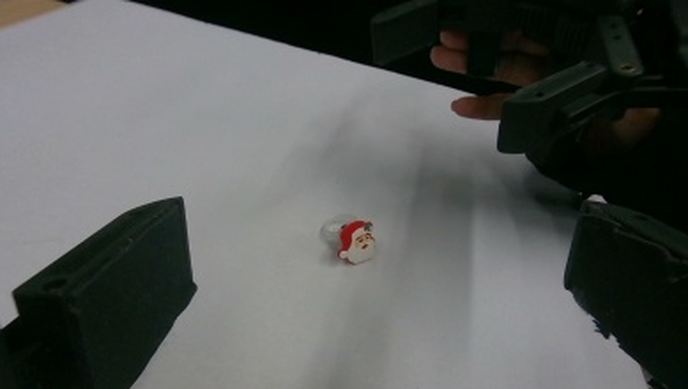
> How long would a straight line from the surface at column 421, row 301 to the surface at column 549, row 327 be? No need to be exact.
About 70 mm
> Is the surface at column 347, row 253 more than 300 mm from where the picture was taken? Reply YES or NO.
NO
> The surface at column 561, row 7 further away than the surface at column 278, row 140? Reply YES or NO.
NO
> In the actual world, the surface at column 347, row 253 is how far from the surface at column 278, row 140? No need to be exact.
About 115 mm
